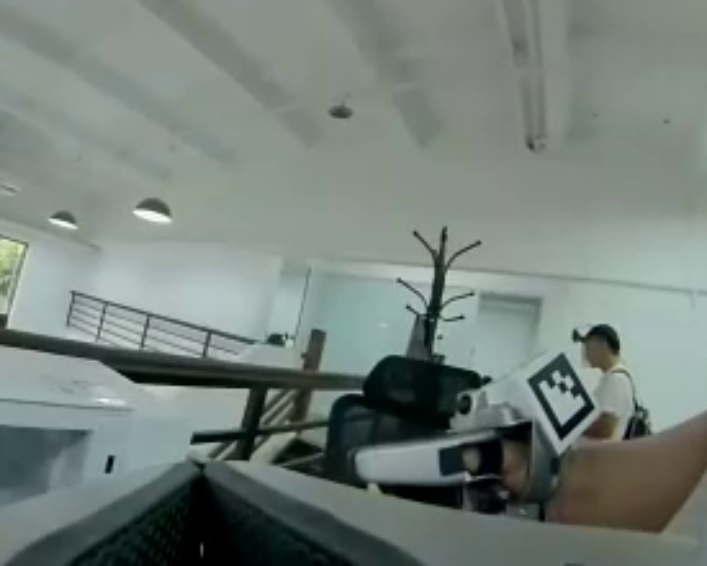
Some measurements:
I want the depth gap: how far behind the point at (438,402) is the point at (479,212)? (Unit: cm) 334
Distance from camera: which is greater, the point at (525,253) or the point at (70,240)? point at (70,240)
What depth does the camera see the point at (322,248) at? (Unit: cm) 503
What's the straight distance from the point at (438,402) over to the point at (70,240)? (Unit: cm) 623
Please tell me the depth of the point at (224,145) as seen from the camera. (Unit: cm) 490
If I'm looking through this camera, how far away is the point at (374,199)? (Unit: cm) 488
